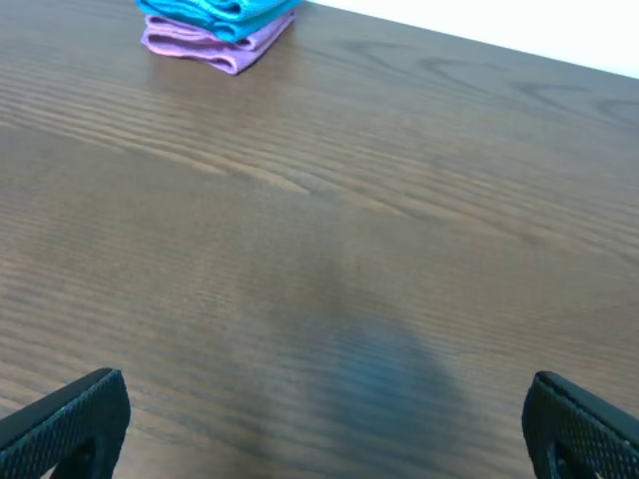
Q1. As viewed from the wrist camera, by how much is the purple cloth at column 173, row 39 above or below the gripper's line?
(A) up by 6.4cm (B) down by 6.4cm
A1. A

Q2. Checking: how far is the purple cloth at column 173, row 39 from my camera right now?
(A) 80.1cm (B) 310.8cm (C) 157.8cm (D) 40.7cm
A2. D

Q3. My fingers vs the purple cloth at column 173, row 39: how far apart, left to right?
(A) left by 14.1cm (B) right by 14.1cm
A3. A

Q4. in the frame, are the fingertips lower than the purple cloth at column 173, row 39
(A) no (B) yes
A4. B

